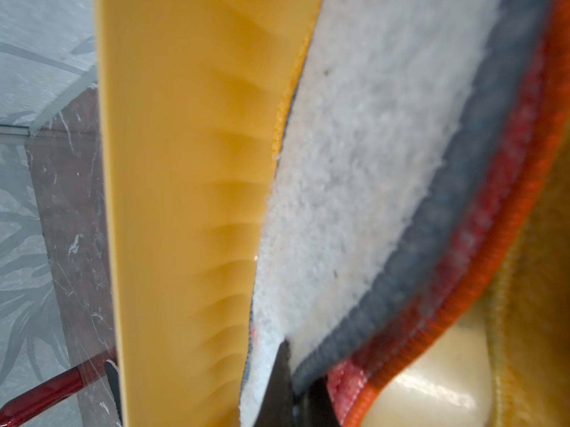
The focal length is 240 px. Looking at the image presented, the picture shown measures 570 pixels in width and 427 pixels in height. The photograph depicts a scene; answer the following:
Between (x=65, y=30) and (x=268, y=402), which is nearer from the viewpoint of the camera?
(x=268, y=402)

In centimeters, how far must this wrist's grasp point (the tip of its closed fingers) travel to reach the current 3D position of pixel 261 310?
2.2

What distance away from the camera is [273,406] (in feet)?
0.21

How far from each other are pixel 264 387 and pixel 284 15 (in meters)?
0.15

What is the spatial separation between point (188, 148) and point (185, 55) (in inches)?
1.24

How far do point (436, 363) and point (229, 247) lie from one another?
0.348ft

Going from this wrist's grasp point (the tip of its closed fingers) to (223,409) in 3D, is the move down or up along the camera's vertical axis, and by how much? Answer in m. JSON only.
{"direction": "down", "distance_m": 0.077}

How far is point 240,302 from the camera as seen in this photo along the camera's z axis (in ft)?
0.50

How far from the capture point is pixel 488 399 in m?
0.08

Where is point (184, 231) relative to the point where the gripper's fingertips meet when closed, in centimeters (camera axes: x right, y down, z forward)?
(-5.0, -4.3, 1.8)

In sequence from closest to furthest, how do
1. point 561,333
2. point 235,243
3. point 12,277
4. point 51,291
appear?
point 561,333 < point 235,243 < point 12,277 < point 51,291

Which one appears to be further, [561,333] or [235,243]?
[235,243]

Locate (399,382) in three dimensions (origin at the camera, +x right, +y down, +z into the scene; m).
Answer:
(0.049, 0.068, 0.101)

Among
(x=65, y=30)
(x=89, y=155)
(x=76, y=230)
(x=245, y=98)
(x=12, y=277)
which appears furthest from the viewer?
(x=12, y=277)

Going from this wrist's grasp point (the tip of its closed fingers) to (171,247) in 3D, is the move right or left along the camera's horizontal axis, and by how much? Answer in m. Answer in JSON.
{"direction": "left", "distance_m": 0.055}

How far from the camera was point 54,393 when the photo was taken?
0.50 metres

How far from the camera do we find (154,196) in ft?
0.33

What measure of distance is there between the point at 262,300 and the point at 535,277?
9.3 centimetres

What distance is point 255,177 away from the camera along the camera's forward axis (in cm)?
12.8

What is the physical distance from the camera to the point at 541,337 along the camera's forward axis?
66 mm

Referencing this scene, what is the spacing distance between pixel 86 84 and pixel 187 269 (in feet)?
0.95

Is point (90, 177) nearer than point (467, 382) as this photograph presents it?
No

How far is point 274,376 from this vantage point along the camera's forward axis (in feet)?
0.24

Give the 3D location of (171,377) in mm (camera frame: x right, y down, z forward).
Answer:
(-61, 83, 132)

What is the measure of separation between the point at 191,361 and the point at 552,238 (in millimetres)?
164

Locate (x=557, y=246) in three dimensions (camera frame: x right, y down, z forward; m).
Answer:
(0.074, 0.008, 0.062)

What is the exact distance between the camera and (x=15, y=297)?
567 millimetres
